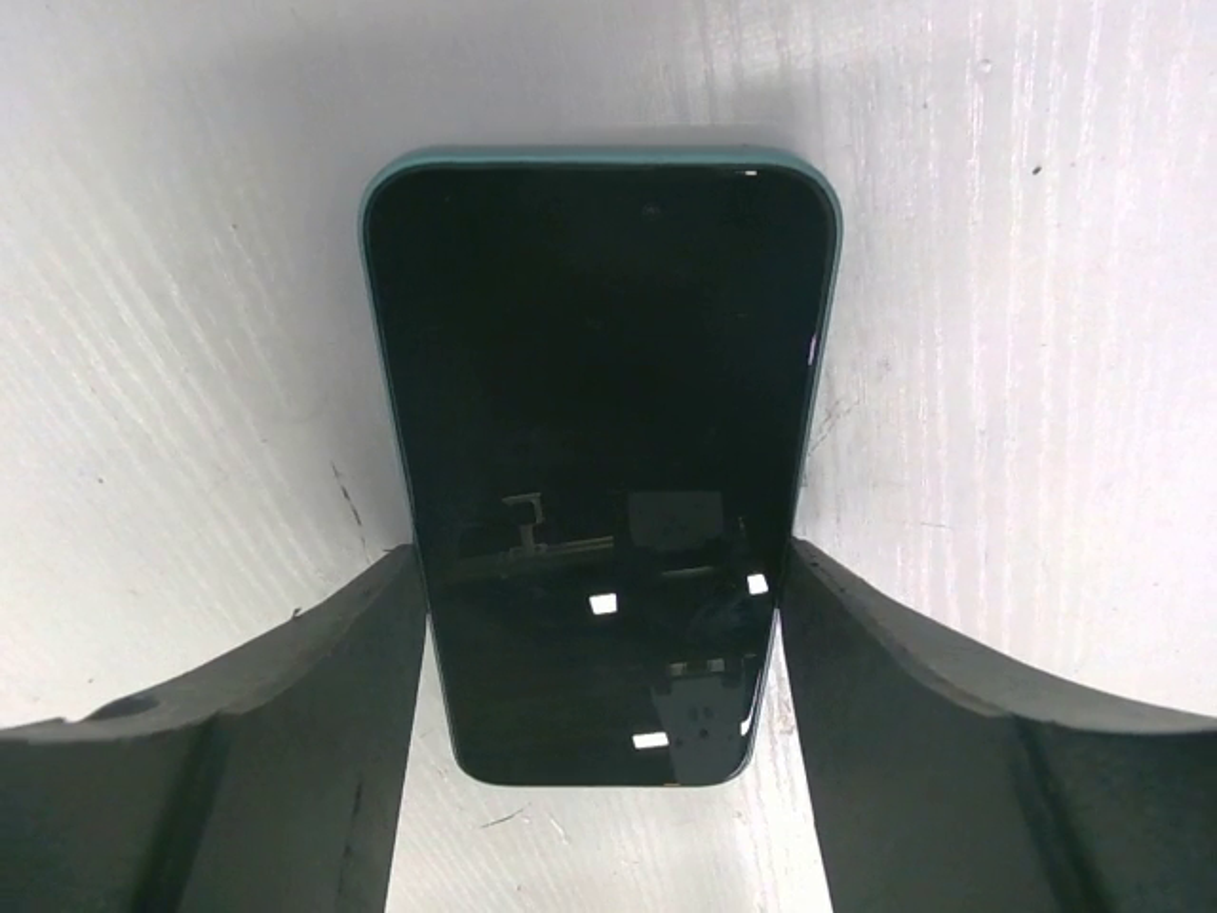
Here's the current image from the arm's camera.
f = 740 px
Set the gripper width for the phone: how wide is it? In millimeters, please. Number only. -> 70
